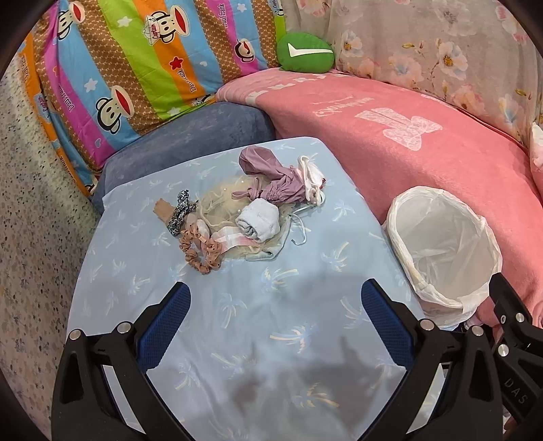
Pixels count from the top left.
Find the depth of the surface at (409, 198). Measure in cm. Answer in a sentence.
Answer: The distance from the camera to the surface at (409, 198) is 33.7 cm.
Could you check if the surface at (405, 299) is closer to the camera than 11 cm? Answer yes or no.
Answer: no
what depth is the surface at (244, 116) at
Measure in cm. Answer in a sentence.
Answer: The z-distance from the camera to the surface at (244, 116) is 75.5 cm.
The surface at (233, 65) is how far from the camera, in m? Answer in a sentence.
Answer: Measured from the camera, the surface at (233, 65) is 0.869 m away.
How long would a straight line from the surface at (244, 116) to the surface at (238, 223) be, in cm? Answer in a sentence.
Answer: Measured point to point, the surface at (244, 116) and the surface at (238, 223) are 62.9 cm apart.
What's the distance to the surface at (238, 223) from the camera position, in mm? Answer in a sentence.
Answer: Measured from the camera, the surface at (238, 223) is 295 mm away.
